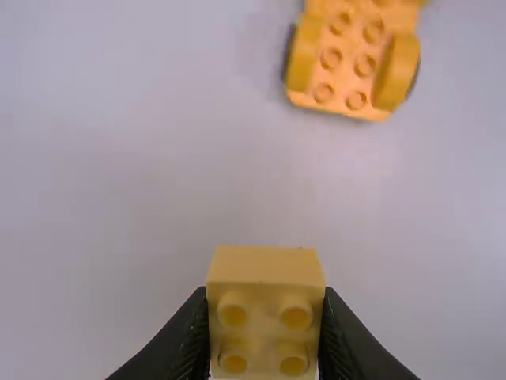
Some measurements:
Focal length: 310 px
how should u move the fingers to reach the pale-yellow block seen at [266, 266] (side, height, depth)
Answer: Right 0.1 centimeters, then up 1.3 centimeters, then forward 0.2 centimeters.
